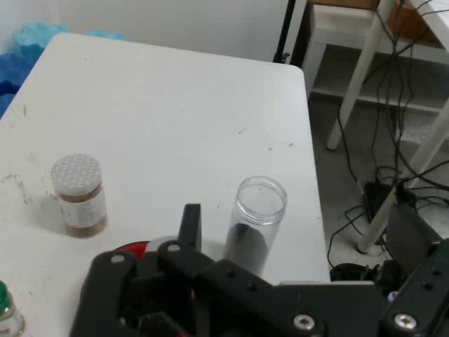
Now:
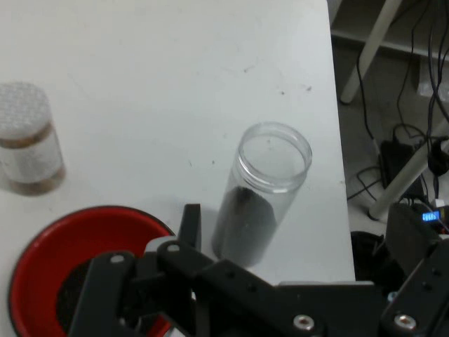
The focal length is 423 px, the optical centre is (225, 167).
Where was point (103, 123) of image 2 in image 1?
[132, 179]
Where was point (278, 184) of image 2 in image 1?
[265, 218]
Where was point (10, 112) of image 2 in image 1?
[74, 176]
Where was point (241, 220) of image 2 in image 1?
[241, 246]
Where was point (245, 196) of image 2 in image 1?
[243, 230]
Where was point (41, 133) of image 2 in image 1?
[94, 190]
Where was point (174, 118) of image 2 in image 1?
[186, 173]
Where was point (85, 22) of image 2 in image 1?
[113, 101]
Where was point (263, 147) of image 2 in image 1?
[254, 193]
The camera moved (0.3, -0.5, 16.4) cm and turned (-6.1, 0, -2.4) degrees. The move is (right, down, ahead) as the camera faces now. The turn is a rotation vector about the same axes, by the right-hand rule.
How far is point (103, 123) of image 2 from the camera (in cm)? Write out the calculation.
Same point in image 1: (132, 179)
Lens distortion: small
With the camera's turn undone = (132, 179) rotated by (6.1, 0, 2.4) degrees = (132, 130)
Parallax in x = 132 − 103 = 29 px
Pixels from centre = 132 − 225 = -93 px
Depth = (focal length × move right − pixels from centre × move ahead) / parallax = (423 × 0.3 − (-93) × 16.4) / 29 = (126.9 − (-1525.2)) / 29 = 1652.1 / 29 = 57.0 cm
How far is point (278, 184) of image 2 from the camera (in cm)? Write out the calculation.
Same point in image 1: (265, 218)
Lens distortion: small
With the camera's turn undone = (265, 218) rotated by (6.1, 0, 2.4) degrees = (263, 174)
Parallax in x = 263 − 278 = -15 px
Pixels from centre = 263 − 225 = 38 px
Depth = (focal length × move right − pixels from centre × move ahead) / parallax = (423 × 0.3 − 38 × 16.4) / (-15) = (126.9 − 623.2) / (-15) = -496.3 / (-15) = 33.1 cm
